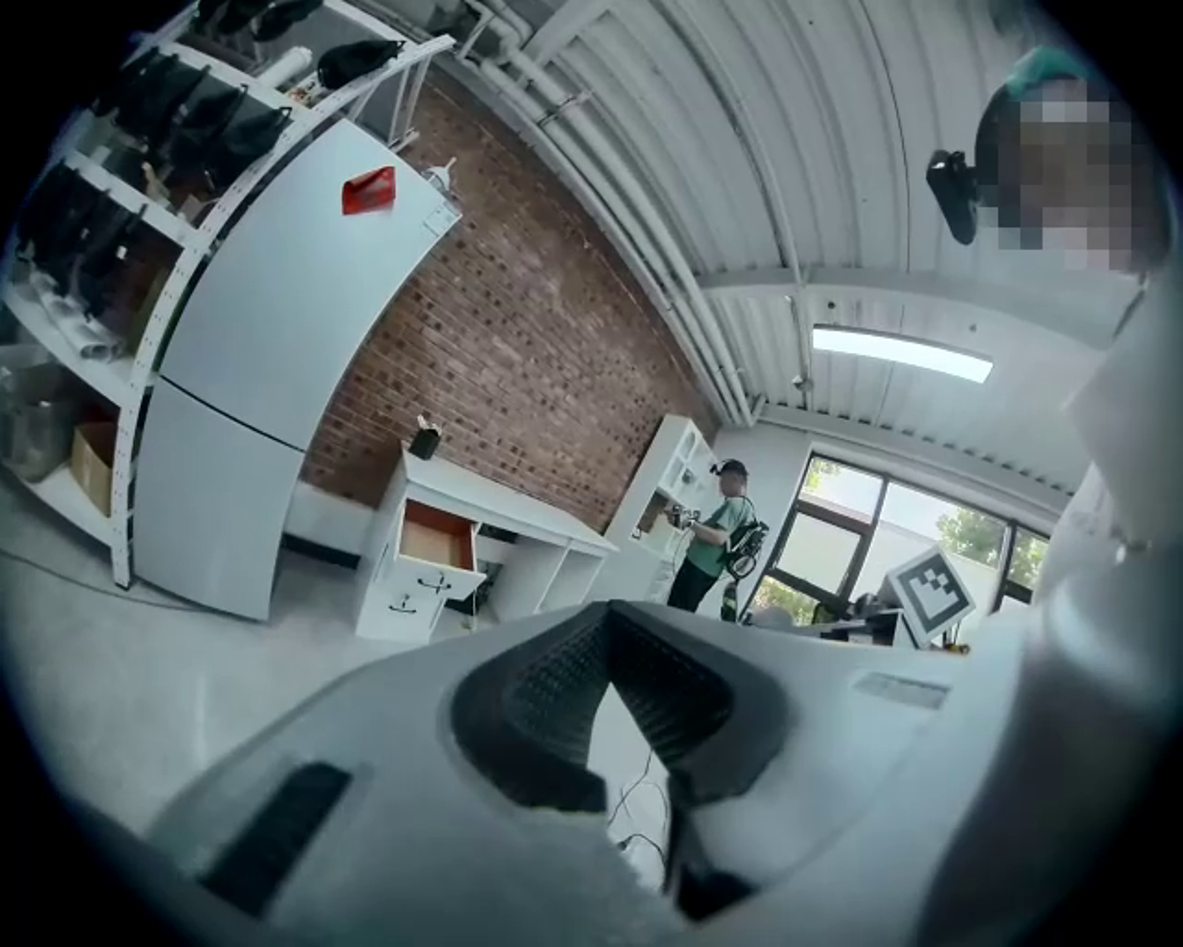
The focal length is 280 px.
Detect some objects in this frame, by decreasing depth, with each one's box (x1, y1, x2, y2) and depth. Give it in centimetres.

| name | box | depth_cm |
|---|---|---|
| white shelf cabinet | [592, 414, 721, 603] | 242.5 |
| white desk | [355, 449, 617, 644] | 89.7 |

